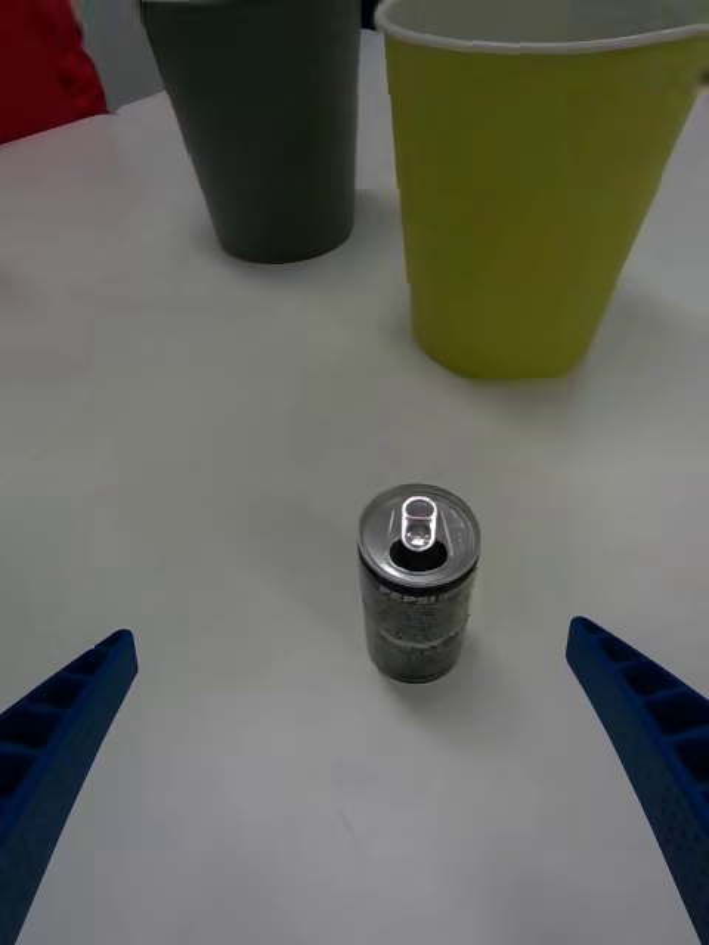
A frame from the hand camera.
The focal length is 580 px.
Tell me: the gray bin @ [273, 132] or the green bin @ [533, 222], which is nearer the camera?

The green bin.

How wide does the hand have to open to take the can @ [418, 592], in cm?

4.9 centimeters, roughly.

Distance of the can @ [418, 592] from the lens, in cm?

Looks like 23.0 centimeters.

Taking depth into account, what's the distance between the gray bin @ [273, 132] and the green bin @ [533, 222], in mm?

That's roughly 282 millimeters.

